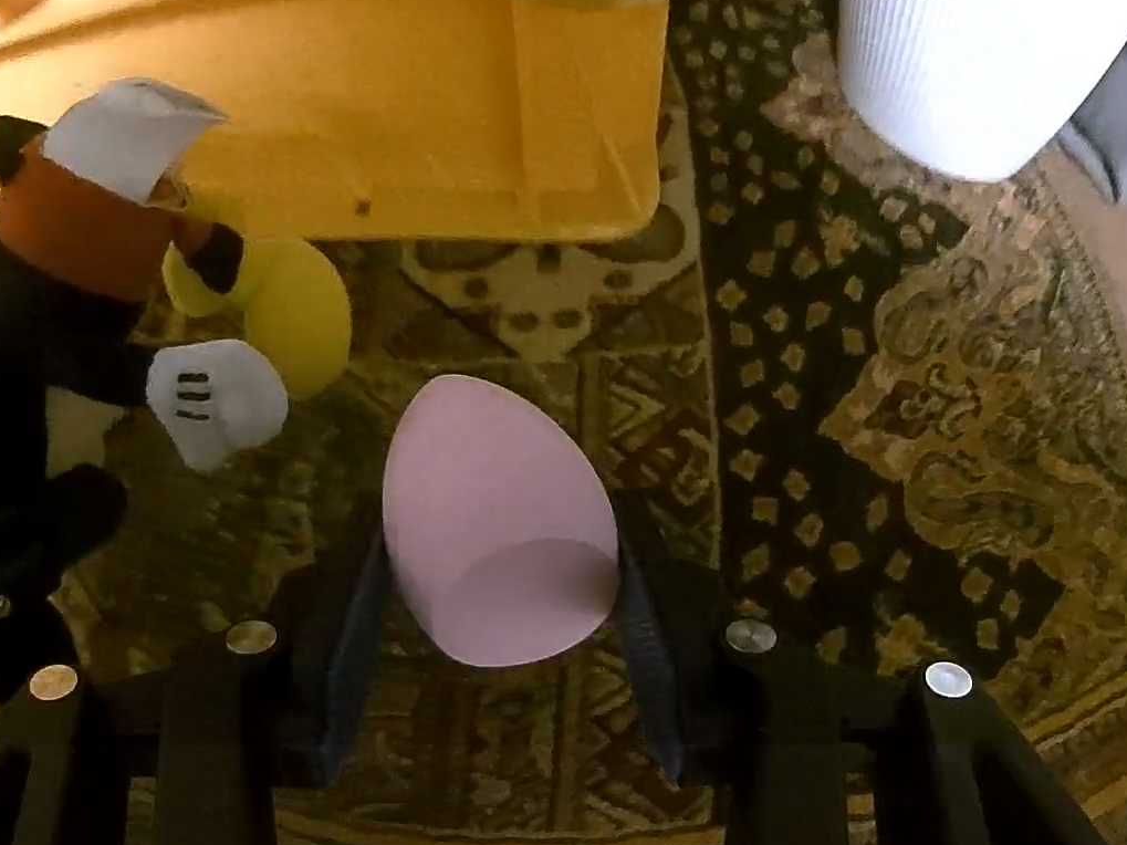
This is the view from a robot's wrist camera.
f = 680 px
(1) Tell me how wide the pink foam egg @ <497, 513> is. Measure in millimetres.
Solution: Around 35 mm, I'd say.
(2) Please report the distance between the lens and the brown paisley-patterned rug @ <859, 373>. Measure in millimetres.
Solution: Maybe 198 mm.
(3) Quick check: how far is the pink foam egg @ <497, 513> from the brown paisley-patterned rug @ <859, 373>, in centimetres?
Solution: Just about 15.4 cm.
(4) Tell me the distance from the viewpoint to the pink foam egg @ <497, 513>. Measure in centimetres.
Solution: Estimated at 9.9 cm.
